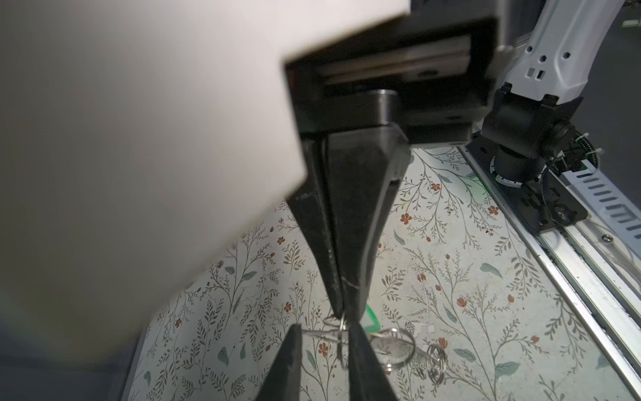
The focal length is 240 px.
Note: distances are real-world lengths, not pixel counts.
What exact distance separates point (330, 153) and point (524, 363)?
0.35 m

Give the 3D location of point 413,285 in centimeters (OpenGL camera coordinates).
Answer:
(13.9, -11.8, -36.0)

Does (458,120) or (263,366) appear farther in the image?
(263,366)

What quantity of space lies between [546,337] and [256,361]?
0.39 meters

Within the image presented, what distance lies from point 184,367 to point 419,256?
1.470ft

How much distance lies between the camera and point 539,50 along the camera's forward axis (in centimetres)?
25.2

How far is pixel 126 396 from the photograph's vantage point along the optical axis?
45.1 centimetres

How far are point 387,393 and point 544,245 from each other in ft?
1.29

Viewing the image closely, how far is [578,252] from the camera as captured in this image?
12.14 inches

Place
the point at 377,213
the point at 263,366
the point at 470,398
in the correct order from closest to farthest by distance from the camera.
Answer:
the point at 377,213, the point at 470,398, the point at 263,366

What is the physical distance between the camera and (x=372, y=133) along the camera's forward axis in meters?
0.07

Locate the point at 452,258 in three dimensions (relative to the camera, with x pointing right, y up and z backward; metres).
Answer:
(0.197, -0.081, -0.358)

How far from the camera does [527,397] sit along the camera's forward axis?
0.26 meters

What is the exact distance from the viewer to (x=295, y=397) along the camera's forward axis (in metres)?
0.07

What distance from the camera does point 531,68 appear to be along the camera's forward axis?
0.858 ft

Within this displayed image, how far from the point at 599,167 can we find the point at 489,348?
29.8cm

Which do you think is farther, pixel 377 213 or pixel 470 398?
pixel 470 398

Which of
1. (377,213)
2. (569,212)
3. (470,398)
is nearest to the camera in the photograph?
(377,213)

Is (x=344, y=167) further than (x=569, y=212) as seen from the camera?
No

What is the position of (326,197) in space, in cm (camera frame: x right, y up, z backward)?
(0.2, 0.1, -8.7)

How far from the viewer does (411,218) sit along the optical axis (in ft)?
1.36

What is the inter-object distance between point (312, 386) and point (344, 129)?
1.240ft

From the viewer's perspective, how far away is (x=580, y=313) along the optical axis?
0.911 ft
